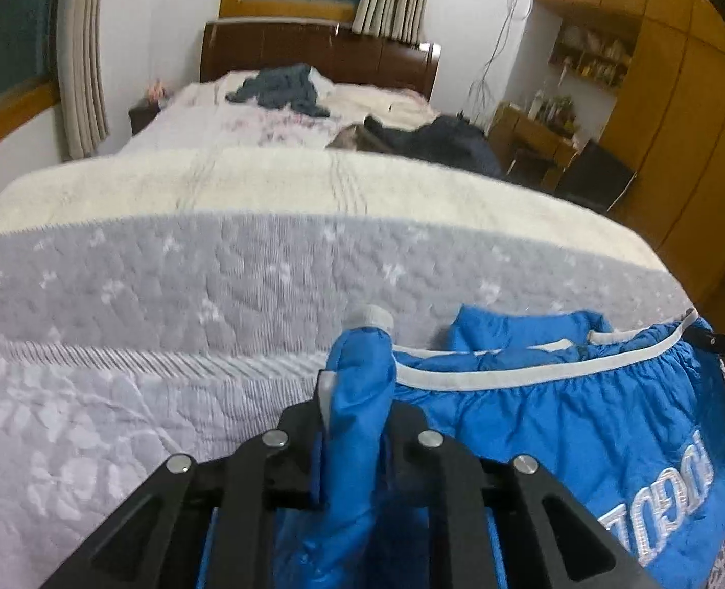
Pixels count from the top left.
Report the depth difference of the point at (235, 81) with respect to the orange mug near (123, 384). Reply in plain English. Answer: This photo doesn't show any orange mug.
